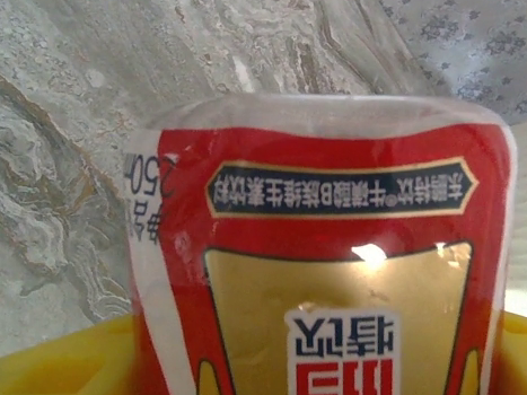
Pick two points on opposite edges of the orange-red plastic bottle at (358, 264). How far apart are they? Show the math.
True size ~ 5.3 cm
Edge pixels: (132, 264), (504, 264)
Size in pixels = 504 - 132 = 372 px
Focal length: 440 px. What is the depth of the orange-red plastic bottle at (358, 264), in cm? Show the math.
Depth = focal length * true size / size in pixels = 440 * 5.3 / 372 = 6.3 cm
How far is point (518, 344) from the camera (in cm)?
7.0
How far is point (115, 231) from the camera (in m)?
0.24
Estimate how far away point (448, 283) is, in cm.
6.0
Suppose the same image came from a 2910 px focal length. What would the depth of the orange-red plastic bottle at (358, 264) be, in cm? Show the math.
Depth = focal length * true size / size in pixels = 2910 * 5.3 / 372 = 41.5 cm
